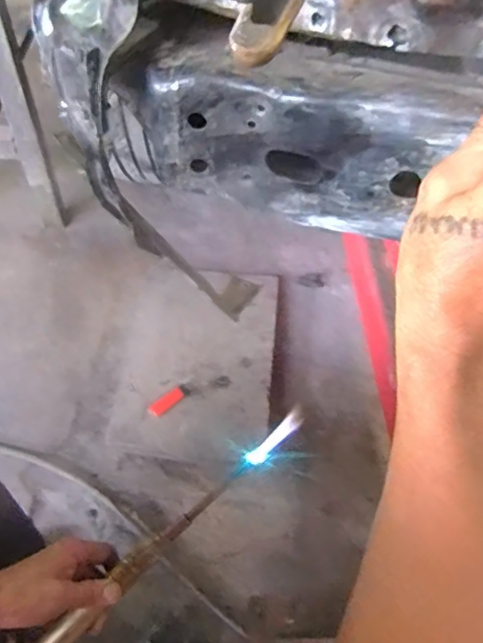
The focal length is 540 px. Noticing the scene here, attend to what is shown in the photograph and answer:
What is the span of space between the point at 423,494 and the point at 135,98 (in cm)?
38.0

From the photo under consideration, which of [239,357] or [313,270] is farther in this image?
[313,270]

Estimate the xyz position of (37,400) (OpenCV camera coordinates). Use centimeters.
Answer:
(-38.1, 14.8, 97.7)

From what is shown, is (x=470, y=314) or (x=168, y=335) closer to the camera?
(x=470, y=314)

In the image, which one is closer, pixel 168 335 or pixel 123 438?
pixel 123 438

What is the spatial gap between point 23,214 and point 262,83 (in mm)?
1043

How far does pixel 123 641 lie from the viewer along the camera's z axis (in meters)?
0.776

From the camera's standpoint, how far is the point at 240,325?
1.053 meters

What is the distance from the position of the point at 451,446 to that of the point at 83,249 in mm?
1131

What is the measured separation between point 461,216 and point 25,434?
0.903 meters

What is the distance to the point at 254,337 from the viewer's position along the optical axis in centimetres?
104.0

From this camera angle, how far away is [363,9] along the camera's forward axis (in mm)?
335

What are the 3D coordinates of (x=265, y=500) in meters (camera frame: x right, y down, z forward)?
(0.039, 0.303, 0.910)

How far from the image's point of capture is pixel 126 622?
2.584ft

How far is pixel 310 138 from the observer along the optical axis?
387 millimetres

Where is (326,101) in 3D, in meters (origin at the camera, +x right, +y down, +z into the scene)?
(0.056, -0.147, 0.367)

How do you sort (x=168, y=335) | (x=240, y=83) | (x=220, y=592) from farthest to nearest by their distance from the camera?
(x=168, y=335) > (x=220, y=592) > (x=240, y=83)

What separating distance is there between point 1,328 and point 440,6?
98.2 cm

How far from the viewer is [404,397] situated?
0.260 m

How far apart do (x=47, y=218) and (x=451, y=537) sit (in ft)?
3.996

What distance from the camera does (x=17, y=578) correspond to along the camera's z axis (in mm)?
474

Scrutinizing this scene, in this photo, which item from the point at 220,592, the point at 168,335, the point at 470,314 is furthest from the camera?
the point at 168,335

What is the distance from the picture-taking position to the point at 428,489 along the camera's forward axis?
24.6 cm
